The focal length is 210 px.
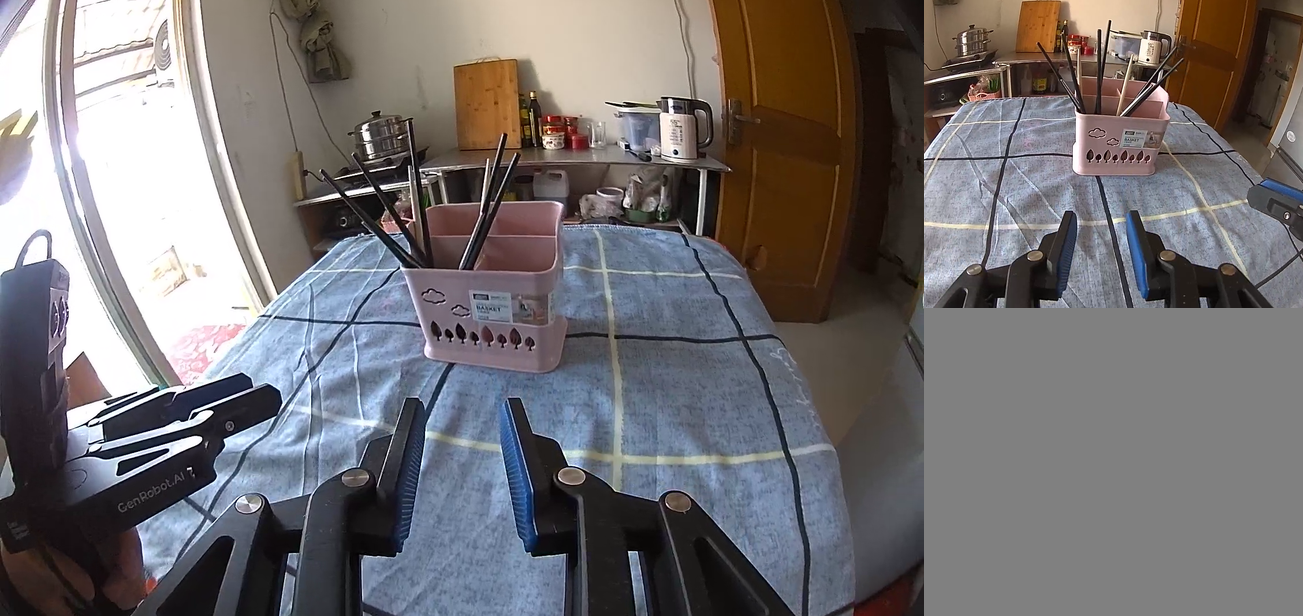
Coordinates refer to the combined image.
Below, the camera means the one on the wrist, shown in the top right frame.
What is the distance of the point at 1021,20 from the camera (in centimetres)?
121.9

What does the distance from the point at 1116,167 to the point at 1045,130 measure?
0.624ft

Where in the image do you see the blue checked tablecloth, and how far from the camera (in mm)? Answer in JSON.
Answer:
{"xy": [972, 197], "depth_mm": 255}

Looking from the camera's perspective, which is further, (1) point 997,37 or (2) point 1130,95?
(1) point 997,37

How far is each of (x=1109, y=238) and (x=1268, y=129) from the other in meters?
4.016

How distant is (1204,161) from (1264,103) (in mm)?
3701

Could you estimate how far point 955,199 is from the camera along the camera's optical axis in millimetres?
245

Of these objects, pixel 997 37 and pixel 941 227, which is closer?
pixel 941 227

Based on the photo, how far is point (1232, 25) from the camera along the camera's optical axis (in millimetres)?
1252

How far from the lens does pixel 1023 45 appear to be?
1320mm

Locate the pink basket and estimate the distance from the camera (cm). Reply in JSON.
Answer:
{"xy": [1121, 143], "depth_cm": 32.3}

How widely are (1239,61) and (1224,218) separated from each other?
5.854 ft

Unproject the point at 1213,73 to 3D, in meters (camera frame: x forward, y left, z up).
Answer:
(1.503, -0.850, 0.688)

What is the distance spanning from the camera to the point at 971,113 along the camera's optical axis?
475mm

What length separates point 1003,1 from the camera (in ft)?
3.633

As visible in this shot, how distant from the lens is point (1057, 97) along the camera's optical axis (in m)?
0.606

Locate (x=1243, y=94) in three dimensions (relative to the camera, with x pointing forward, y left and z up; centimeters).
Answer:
(265.9, -204.0, 95.5)

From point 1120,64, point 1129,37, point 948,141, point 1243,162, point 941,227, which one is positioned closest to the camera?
point 941,227

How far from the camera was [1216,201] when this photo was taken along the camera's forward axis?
0.326 meters
